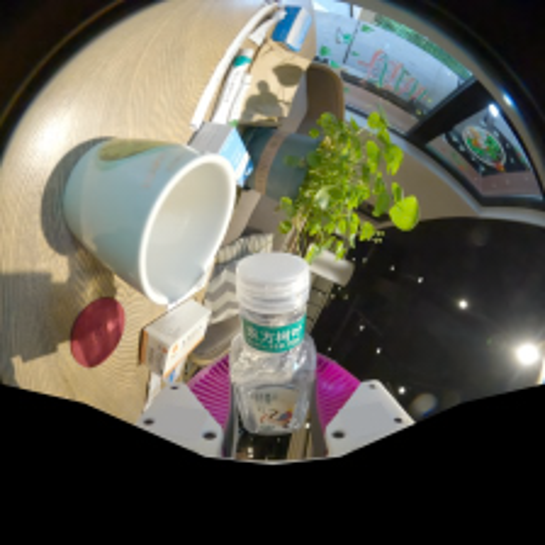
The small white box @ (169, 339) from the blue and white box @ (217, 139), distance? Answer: 26.0 cm.
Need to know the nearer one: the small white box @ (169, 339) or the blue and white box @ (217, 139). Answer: The blue and white box.
